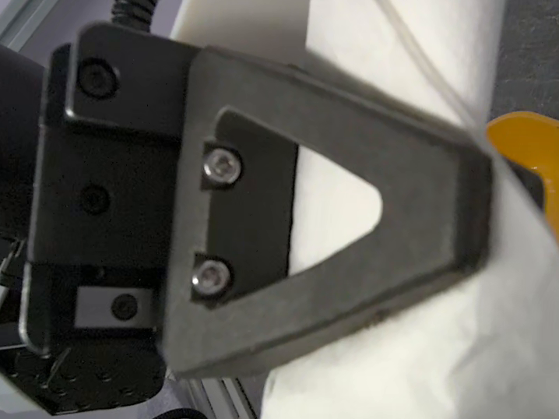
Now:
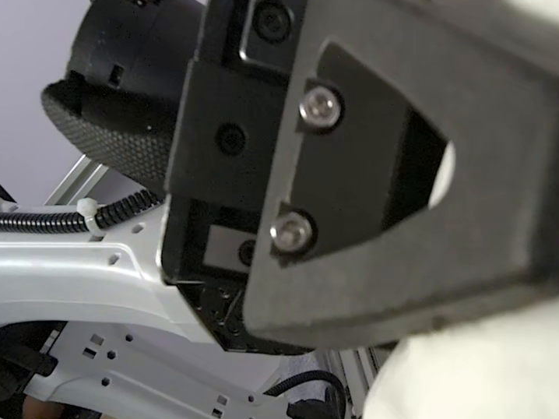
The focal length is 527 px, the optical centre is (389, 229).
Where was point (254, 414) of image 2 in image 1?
out of view
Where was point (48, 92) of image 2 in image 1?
moved
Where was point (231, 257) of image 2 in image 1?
moved
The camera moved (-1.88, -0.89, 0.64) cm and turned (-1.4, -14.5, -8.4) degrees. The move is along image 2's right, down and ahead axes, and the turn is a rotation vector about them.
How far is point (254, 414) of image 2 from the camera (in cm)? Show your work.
Same point in image 1: out of view, so can't triangulate
Estimated depth ≈ 44.2 cm
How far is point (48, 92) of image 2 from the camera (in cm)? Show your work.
Same point in image 1: it moved, so can't triangulate
Estimated depth ≈ 16.7 cm
